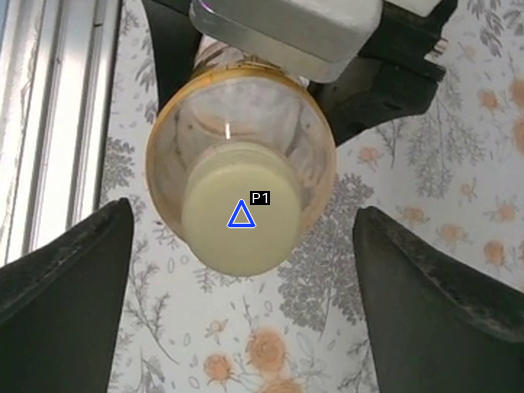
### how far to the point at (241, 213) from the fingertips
0.9 cm

